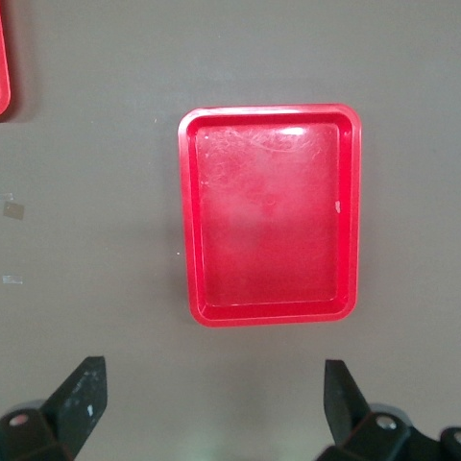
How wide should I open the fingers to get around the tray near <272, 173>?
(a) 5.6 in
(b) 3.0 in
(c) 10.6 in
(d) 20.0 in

c

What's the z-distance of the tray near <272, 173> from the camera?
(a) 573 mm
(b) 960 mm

a

